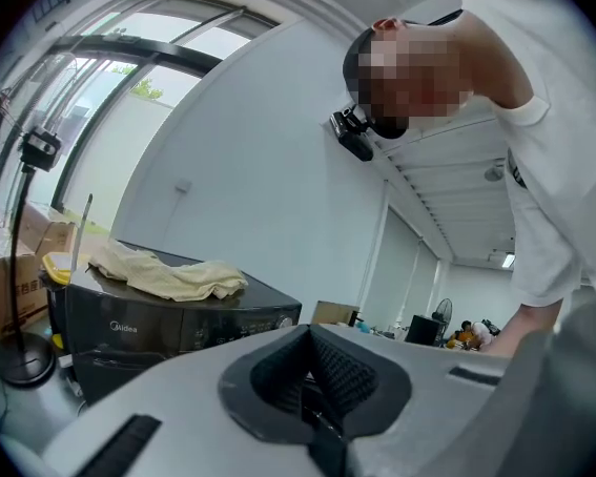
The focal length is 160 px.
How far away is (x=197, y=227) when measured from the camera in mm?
994

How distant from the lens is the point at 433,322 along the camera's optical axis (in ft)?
5.02

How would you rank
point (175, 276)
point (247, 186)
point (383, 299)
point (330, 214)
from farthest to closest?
1. point (383, 299)
2. point (330, 214)
3. point (247, 186)
4. point (175, 276)

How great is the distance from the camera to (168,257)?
51.7 cm

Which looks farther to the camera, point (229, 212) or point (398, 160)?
point (398, 160)

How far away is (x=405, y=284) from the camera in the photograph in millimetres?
2644

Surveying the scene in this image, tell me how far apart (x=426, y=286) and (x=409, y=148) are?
11.535 ft

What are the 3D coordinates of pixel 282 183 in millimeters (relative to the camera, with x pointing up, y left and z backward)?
(459, 132, -1281)

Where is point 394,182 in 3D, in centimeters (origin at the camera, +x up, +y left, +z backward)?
(82.2, -137.0, -198.4)

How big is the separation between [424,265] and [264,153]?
399.3cm

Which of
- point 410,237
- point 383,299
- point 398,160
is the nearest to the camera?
point 398,160

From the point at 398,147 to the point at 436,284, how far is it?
419.6 centimetres

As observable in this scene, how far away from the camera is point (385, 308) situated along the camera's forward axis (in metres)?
2.33

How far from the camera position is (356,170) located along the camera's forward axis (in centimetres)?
170.3

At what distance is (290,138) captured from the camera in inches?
51.31

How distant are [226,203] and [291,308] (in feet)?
3.00

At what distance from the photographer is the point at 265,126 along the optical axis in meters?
1.19

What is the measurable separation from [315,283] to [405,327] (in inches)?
116.37

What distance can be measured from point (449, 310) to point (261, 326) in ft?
12.19

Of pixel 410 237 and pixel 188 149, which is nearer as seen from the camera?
pixel 188 149

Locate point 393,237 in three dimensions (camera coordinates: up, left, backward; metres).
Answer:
(0.021, -1.574, -2.357)

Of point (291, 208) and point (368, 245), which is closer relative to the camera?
point (291, 208)

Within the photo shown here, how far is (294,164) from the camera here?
133.0 cm
